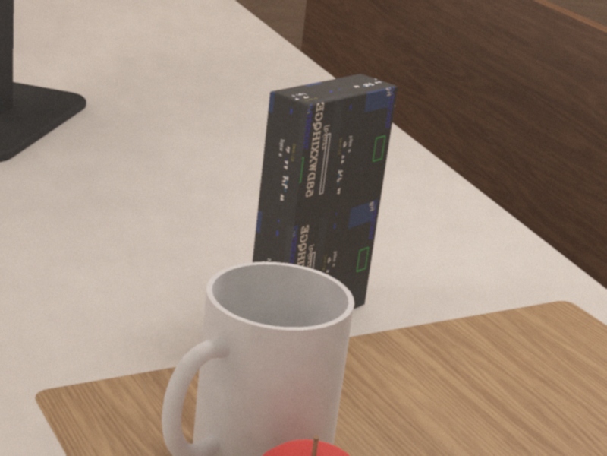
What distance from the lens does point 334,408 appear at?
0.602 m

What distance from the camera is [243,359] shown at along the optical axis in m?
0.567

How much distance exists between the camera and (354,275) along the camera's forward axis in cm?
80.3

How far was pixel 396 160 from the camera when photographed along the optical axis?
3.742 feet

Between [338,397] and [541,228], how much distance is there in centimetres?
85.1

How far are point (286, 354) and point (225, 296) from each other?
0.231 ft

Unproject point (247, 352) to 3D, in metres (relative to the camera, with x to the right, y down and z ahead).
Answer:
(-0.029, 0.063, 0.565)

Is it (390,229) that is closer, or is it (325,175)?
(325,175)

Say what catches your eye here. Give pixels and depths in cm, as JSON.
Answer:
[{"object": "mug", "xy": [262, 362], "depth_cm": 56.5}]

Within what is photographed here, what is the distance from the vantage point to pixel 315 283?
2.051 feet

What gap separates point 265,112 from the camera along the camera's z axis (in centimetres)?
124.3

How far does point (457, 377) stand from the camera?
0.744 m

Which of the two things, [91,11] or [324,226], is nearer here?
[324,226]

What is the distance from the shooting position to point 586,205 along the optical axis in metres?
1.312

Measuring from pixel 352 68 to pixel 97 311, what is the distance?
48.14 inches

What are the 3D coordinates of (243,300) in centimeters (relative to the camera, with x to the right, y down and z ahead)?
(-3.4, 4.1, 62.9)

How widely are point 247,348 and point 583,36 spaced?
870mm
